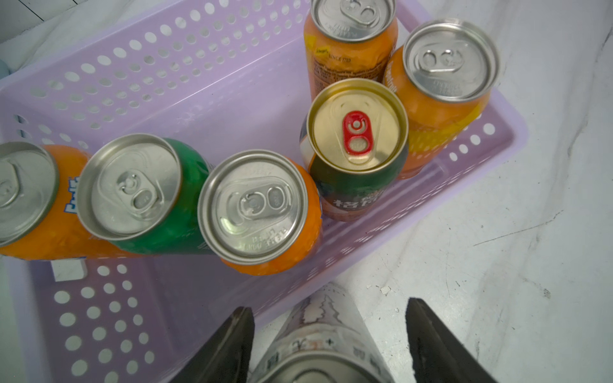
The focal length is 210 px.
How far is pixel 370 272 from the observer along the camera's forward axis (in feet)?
0.654

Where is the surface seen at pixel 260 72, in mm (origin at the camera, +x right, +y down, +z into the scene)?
(-64, -127, 242)

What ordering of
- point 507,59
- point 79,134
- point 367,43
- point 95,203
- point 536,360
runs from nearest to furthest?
1. point 95,203
2. point 367,43
3. point 536,360
4. point 79,134
5. point 507,59

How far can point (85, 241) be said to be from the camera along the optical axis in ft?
0.409

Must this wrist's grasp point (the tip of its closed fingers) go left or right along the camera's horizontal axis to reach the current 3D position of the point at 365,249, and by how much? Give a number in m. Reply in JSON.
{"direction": "right", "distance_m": 0.029}

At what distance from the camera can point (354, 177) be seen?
0.105 metres

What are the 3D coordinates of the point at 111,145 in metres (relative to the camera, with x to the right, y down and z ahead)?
(-0.103, -0.022, 0.108)

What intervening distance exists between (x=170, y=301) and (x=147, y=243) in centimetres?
12.5

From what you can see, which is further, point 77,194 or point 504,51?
point 504,51

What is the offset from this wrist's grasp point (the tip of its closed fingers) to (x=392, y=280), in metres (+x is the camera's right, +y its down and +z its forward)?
(0.069, 0.025, 0.103)

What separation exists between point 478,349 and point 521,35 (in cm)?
32.3

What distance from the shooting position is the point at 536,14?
0.846 feet

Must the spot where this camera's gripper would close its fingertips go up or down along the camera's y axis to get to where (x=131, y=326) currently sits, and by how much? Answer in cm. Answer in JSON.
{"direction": "down", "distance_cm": 4.8}

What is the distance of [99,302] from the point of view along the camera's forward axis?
0.516ft

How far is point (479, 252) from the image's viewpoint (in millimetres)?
201

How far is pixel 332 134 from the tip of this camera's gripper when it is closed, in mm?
79

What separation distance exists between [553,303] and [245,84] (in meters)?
0.359

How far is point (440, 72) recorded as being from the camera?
0.111 metres

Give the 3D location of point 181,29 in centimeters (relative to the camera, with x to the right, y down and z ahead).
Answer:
(-12.4, -14.0, 19.6)

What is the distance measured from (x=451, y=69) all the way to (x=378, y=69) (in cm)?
4.3

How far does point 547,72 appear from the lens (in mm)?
241

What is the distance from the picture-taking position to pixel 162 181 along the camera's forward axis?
10.3cm

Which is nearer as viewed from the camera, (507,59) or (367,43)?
(367,43)

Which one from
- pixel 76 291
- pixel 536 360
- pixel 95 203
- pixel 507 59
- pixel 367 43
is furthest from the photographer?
pixel 507 59

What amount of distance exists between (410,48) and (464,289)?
19.3 centimetres

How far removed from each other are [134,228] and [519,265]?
0.293m

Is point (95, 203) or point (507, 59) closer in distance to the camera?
point (95, 203)
